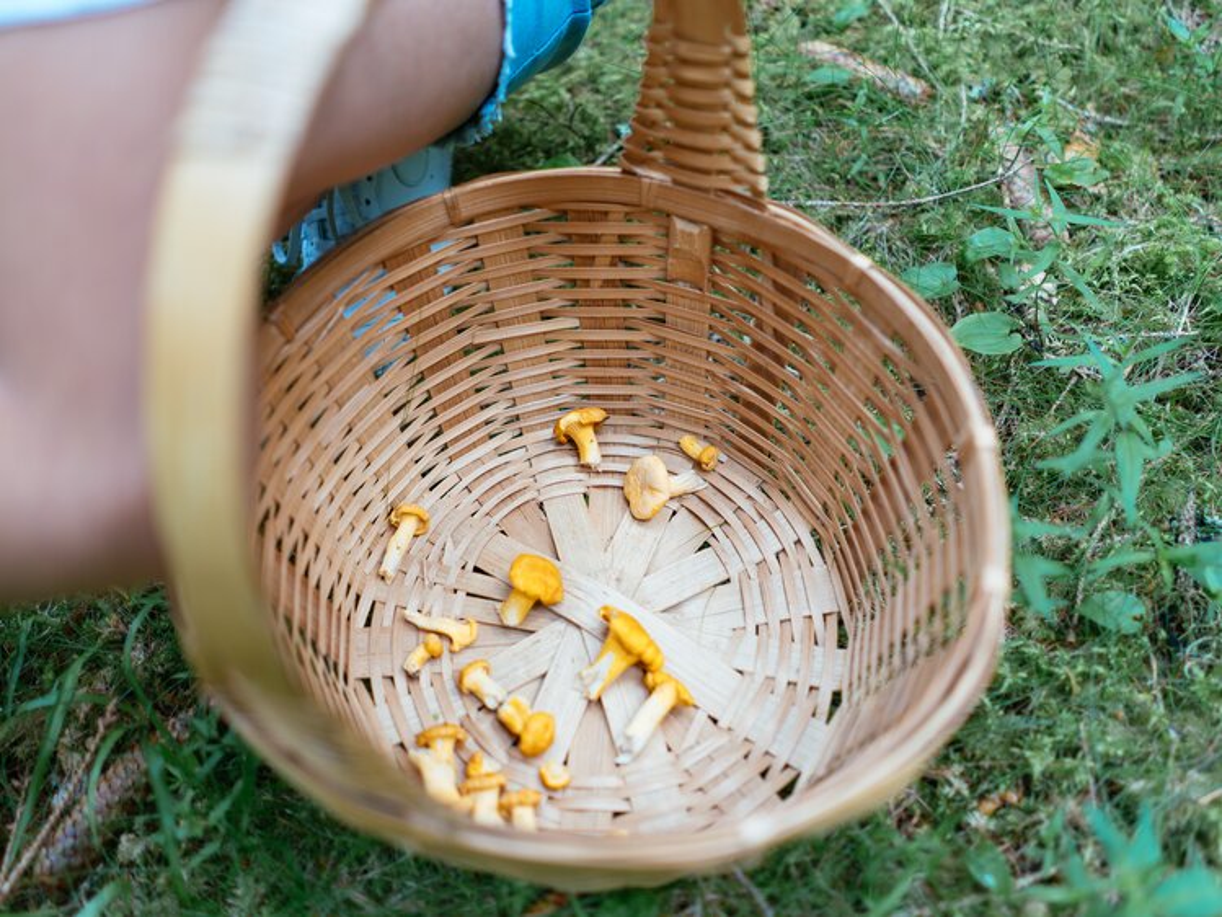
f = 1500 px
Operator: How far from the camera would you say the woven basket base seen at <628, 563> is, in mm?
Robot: Its depth is about 779 mm.
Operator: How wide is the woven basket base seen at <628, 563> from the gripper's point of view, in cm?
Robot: 22.7 cm, roughly.
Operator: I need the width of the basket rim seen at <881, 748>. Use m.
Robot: I'd estimate 0.318 m.
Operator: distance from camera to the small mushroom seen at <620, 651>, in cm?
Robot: 72.5 cm.
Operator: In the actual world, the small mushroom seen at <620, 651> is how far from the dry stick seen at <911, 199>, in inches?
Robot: Straight line: 13.9 in.
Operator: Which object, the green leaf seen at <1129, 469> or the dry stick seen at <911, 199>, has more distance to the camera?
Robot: That would be the dry stick.
